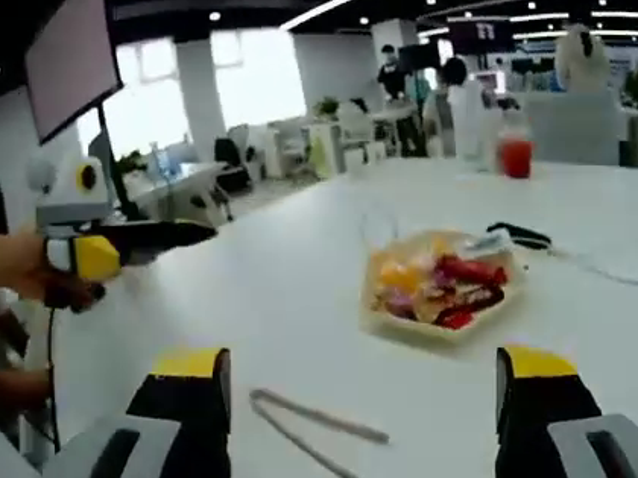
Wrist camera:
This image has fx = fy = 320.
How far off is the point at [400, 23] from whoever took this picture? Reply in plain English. Approximately 14.6 feet.
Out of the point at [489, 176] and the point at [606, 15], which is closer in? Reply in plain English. It's the point at [489, 176].
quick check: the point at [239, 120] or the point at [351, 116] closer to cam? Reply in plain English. Looks like the point at [351, 116].
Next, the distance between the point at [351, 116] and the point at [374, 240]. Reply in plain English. 10.4 feet or so.
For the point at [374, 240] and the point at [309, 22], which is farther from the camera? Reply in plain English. I think the point at [309, 22].
